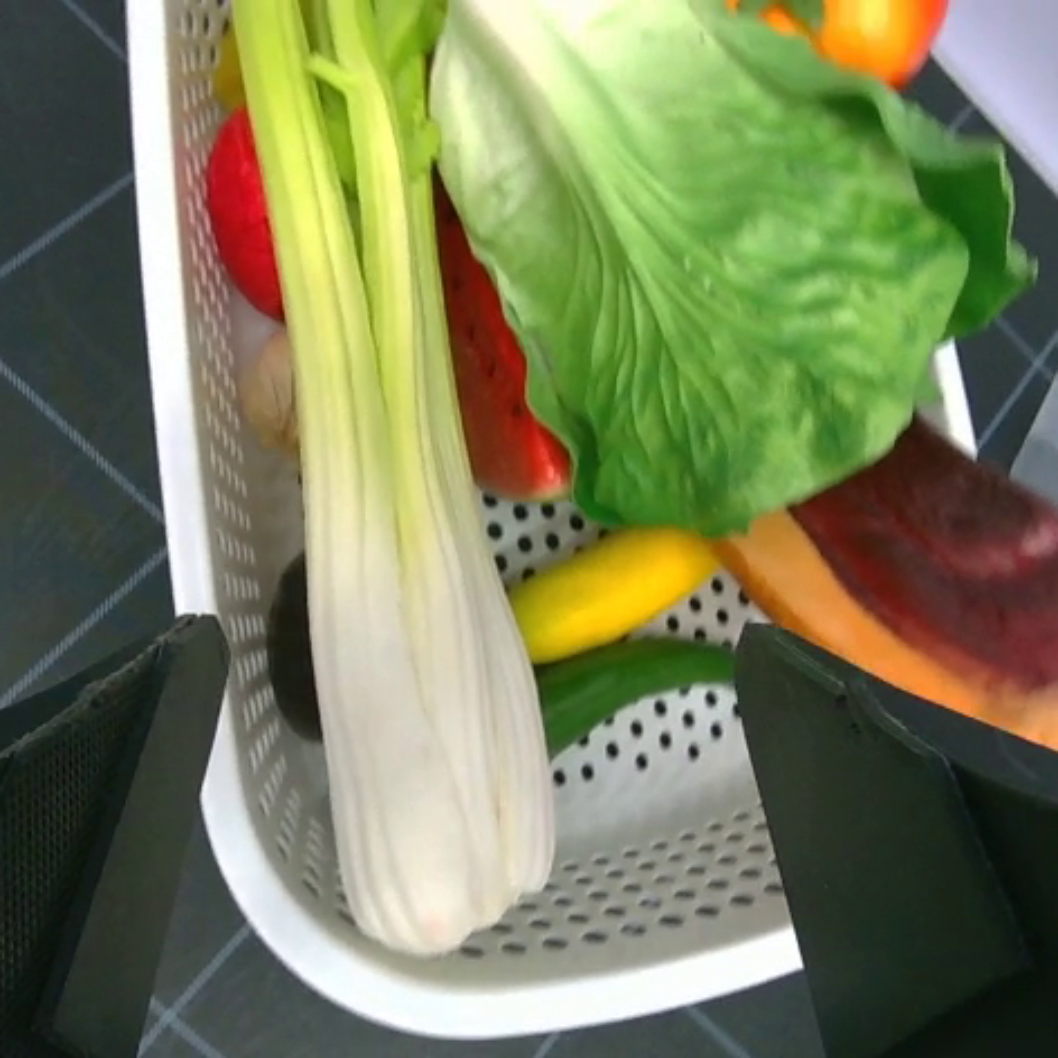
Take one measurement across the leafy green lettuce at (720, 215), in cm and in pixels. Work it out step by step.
Real size ≈ 11.0 cm
Edge pixels: (504, 300), (943, 129)
Apparent size = √((943 − 504)² + (300 − 129)²) = 471 px
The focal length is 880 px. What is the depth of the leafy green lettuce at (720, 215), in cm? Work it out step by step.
Distance = focal length × real size / apparent size = 880 × 11.0 / 471 = 20.6 cm
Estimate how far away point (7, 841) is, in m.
0.083
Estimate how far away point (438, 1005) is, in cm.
20.4
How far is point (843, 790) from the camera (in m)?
0.106
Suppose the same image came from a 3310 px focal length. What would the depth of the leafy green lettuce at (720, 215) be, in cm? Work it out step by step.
Distance = focal length × real size / apparent size = 3310 × 11.0 / 471 = 77.3 cm
